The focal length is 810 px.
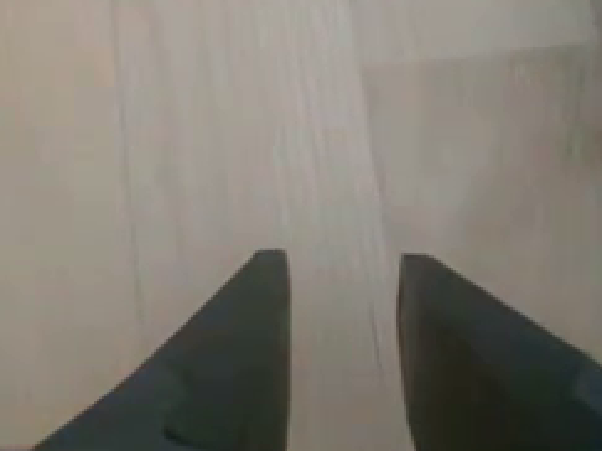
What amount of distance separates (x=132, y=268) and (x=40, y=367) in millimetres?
24

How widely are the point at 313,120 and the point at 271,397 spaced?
8.6cm

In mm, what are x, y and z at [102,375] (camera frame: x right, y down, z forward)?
(-36, 27, 147)

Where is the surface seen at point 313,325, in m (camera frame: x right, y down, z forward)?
(0.002, 0.018, 0.149)

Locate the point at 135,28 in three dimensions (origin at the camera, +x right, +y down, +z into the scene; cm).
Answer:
(-3.3, -3.9, 15.5)

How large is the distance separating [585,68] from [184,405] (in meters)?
0.123

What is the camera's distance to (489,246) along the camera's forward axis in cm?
15.3

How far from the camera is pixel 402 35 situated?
157 mm

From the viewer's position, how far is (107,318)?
0.486 ft

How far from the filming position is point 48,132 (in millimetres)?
152

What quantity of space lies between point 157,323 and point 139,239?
1.6cm

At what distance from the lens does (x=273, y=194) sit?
0.499 ft

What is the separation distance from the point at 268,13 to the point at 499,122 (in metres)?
0.050

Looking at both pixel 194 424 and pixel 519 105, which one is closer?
pixel 194 424

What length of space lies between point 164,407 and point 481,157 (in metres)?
0.105

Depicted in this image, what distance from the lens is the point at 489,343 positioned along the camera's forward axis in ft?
0.259

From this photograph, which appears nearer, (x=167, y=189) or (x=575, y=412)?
(x=575, y=412)

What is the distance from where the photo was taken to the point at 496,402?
0.076m

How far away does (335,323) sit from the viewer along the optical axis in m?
0.150

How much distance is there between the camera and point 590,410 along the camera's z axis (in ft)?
0.215

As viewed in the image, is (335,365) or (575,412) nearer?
(575,412)
